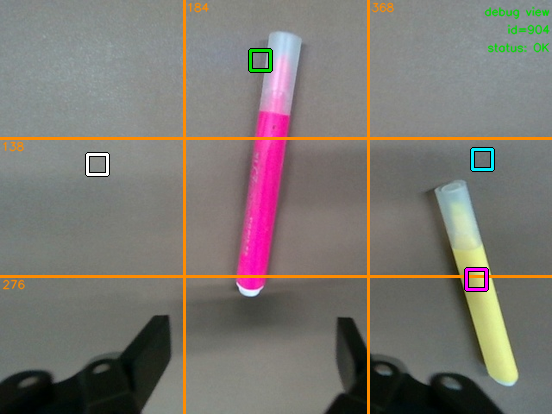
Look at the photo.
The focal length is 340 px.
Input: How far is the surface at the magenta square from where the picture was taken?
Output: 18 cm
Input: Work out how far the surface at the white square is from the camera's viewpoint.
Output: 17 cm
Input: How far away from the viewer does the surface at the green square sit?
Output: 16 cm
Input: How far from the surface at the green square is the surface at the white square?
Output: 10 cm
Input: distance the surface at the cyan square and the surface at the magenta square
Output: 7 cm
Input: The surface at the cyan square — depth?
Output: 18 cm
